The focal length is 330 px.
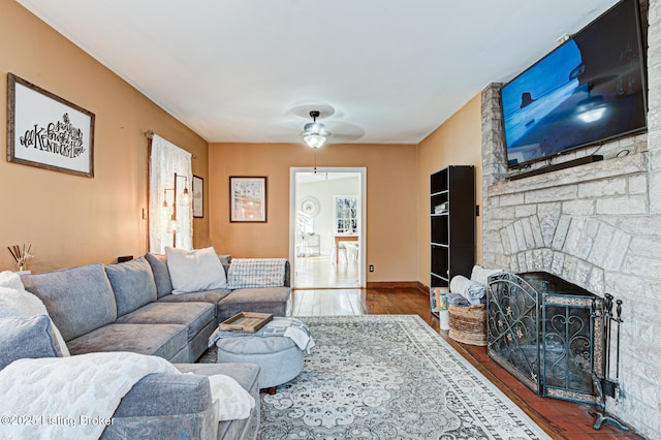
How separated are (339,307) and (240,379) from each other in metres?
3.13

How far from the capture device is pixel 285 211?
588cm

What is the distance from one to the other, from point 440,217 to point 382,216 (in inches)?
54.4

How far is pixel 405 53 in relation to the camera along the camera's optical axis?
109 inches

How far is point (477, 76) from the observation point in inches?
127

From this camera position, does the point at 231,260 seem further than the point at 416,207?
No

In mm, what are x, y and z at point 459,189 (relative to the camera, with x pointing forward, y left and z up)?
(3916, -1548, 367)

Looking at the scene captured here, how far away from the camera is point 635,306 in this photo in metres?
1.85

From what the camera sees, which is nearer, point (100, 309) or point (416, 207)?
point (100, 309)

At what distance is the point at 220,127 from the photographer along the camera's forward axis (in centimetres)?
493

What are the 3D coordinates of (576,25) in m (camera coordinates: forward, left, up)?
(2.38, -1.80, 1.43)

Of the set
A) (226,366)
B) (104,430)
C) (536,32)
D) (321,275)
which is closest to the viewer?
(104,430)

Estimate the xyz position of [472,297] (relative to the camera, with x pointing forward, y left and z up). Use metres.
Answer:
(3.16, -1.38, -0.76)

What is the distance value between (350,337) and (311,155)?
3549mm

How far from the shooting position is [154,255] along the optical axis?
11.1ft

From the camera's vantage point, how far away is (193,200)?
505 cm

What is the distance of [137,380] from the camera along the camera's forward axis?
94 cm

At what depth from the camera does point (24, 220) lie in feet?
7.29

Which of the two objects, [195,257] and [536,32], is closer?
[536,32]

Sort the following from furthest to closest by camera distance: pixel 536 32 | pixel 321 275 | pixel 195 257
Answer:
pixel 321 275 > pixel 195 257 > pixel 536 32

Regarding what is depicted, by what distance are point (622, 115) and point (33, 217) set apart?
393cm

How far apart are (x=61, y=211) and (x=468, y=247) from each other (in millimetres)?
4018

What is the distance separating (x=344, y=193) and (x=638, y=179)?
9.74 m
